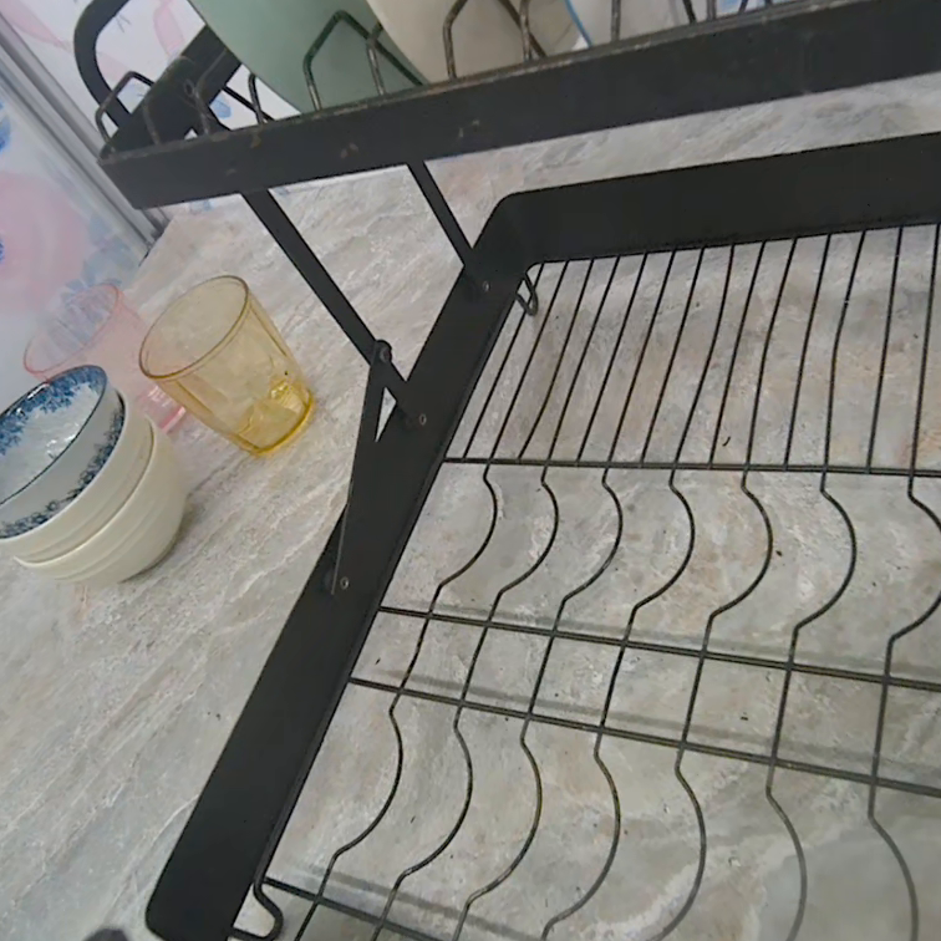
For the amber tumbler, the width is 7.5 cm.
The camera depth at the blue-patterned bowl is 51.4 cm.
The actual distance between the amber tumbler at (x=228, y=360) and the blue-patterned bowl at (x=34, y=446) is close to 12.8 cm.
